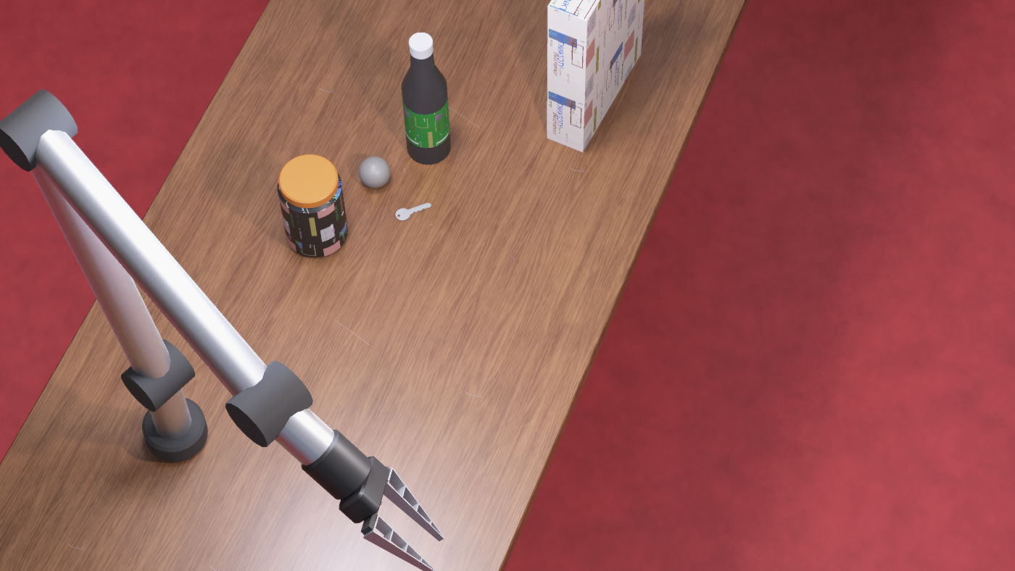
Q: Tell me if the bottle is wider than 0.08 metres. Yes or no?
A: No.
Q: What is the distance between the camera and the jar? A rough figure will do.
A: Roughly 2.7 metres.
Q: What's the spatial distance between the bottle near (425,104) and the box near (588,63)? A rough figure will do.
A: Roughly 0.2 metres.
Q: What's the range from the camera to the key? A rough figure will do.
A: Roughly 2.8 metres.
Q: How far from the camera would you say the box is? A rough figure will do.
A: Roughly 2.7 metres.
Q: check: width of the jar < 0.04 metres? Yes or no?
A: No.
